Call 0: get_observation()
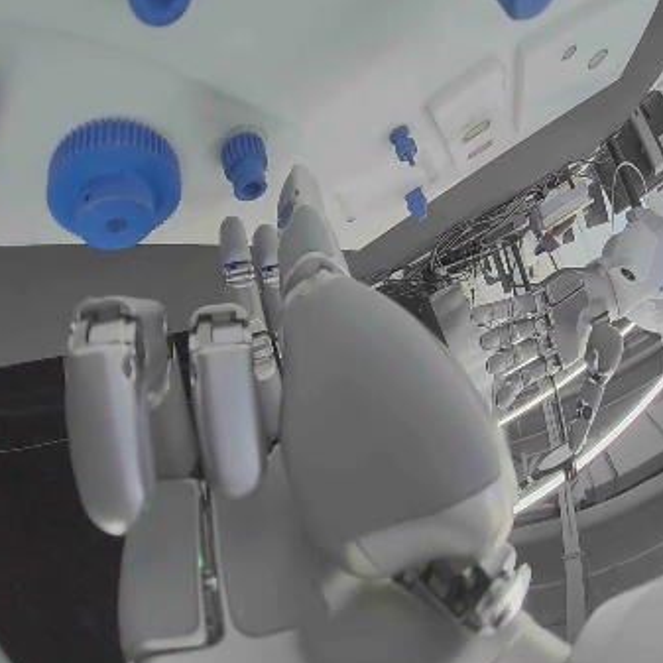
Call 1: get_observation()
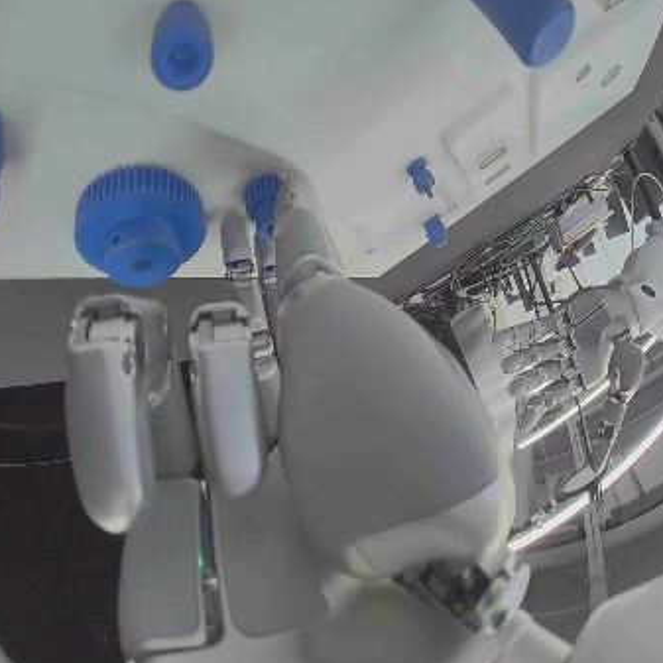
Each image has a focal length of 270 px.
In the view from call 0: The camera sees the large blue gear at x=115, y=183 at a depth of 0.07 meters.
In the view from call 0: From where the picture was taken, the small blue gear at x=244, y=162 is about 0.10 meters away.
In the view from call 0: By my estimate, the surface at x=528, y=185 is 0.44 meters from the camera.
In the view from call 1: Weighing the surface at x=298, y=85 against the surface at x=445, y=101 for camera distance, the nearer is the surface at x=298, y=85.
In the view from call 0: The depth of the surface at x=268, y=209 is 0.17 meters.
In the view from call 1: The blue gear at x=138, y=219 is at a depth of 0.09 meters.
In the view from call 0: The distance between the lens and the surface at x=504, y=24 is 0.08 meters.
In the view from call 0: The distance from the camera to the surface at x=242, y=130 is 0.10 meters.
